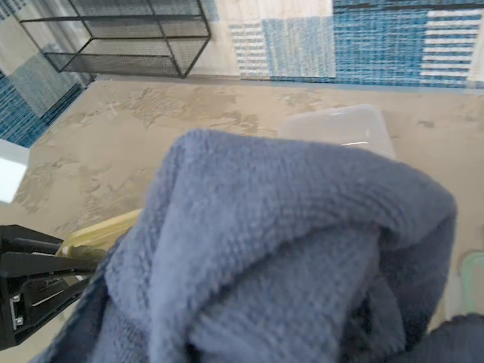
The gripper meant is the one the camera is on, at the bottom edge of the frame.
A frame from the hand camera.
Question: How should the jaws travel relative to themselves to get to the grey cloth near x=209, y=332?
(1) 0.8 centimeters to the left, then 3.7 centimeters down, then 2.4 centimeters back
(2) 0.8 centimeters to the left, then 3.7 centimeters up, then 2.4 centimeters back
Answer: (2) 0.8 centimeters to the left, then 3.7 centimeters up, then 2.4 centimeters back

